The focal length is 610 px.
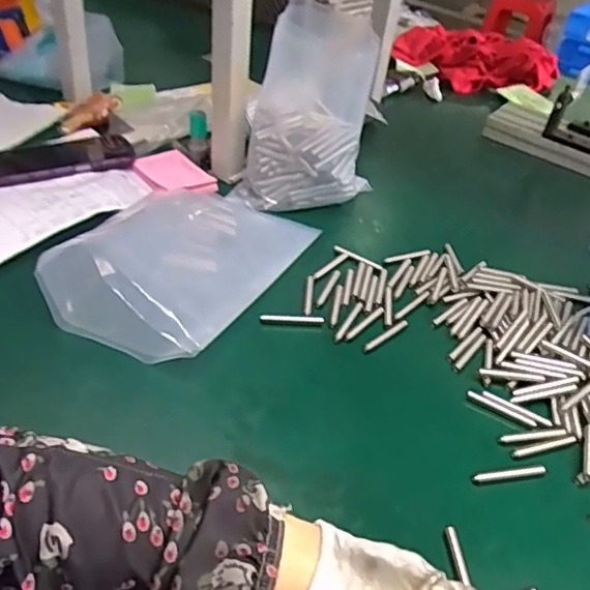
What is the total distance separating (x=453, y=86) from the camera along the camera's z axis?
43.73 inches

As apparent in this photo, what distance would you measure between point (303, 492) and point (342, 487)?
1.12 inches

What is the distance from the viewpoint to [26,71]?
0.91m

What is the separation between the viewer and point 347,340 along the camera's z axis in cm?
56.4

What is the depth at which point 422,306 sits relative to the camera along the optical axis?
61.3cm

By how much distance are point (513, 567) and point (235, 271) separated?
357 millimetres

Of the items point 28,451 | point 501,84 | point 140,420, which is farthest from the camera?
point 501,84

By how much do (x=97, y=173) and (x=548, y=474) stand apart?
58.4 centimetres

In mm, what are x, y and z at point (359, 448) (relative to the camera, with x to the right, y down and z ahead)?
(50, 119, 470)

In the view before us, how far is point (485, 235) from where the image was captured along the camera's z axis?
1010 millimetres

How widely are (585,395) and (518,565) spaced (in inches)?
7.19

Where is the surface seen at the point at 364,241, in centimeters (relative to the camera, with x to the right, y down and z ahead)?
(8.4, -6.4, 72.7)

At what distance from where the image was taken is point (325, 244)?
67.6cm

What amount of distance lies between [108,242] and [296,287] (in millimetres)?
189

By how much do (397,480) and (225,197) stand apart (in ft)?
1.38

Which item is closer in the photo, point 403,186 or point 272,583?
point 272,583

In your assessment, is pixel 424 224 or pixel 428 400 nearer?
pixel 428 400

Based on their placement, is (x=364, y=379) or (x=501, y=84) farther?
(x=501, y=84)

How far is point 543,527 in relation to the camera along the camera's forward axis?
0.43 m

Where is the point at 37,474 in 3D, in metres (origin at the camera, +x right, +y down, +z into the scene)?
(-0.123, 0.086, 0.290)

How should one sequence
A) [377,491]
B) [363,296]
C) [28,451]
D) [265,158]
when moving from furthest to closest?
[265,158]
[363,296]
[377,491]
[28,451]

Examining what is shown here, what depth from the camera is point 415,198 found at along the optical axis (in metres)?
1.02

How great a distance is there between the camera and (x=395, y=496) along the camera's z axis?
0.43 m
